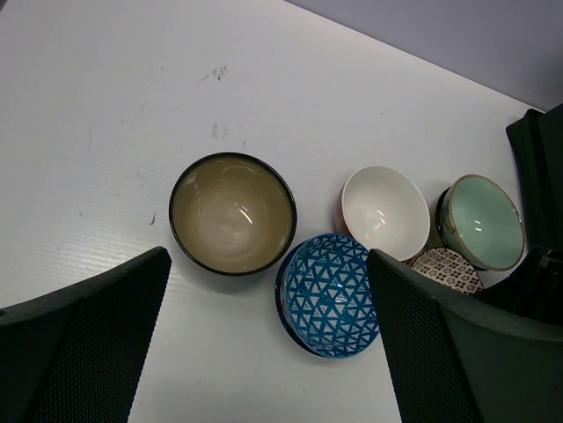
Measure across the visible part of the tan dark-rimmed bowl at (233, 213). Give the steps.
True span ~ 12.2 cm
Edge pixels: (169, 214), (296, 214)
Span in the image = 296 - 169 = 127 px
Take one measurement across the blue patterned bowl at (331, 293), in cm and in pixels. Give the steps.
True span ~ 11.3 cm
Edge pixels: (316, 236), (333, 357)
Span in the image = sqrt((333 - 316)**2 + (357 - 236)**2) = 122 px
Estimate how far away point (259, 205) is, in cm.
37.5
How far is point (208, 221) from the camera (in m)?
0.368
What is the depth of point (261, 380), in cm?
35.2
